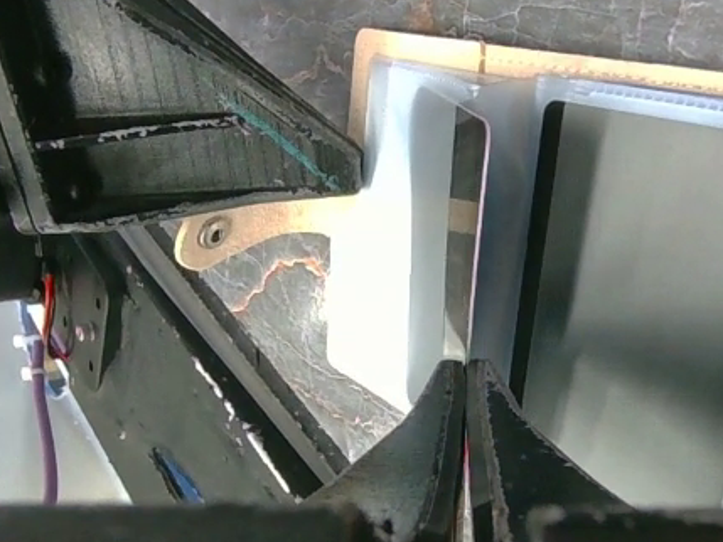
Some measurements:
Query: Length of the straight line joining point (410, 199) and the credit card @ (666, 307)? Answer in a sentence.
Result: The distance of point (410, 199) from the credit card @ (666, 307) is about 2.8 inches.
Query: Depth reading at the credit card @ (666, 307)? Answer in a sentence.
Result: In this image, the depth of the credit card @ (666, 307) is roughly 5.4 inches.
Query: Does point (235, 488) lie beyond 20 inches of the camera? Answer yes or no.
Result: no
Query: How far is point (19, 458) from me, looking through this camera? Answer in a sentence.
Result: The range from the camera to point (19, 458) is 22.5 inches.
Query: Who is nearer to the camera, point (627, 399) or point (135, 58)? Answer in a sentence.
Result: Of point (627, 399) and point (135, 58), the shallower in depth is point (627, 399).
